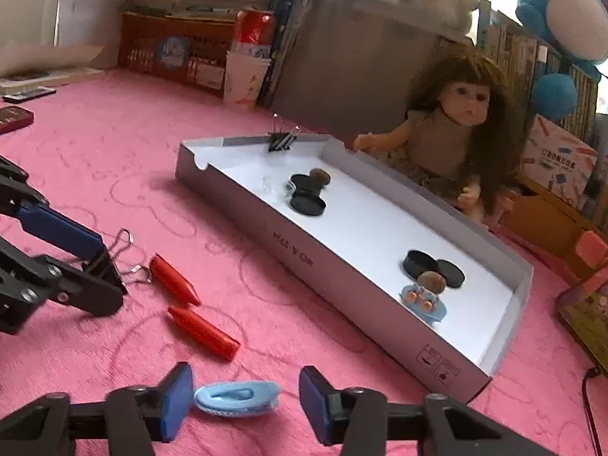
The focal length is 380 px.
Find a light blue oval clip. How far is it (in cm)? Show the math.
Pixel: (237, 400)
Endpoints: (236, 381), (238, 418)
Span in pixels = √((238 − 236)² + (418 − 381)²) = 37 px
True span ≈ 1.7 cm
Depth = focal length × true span / span in pixels = 380 × 1.7 / 37 = 17.5 cm
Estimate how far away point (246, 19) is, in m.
0.492
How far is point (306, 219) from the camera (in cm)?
32.7
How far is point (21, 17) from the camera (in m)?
0.518
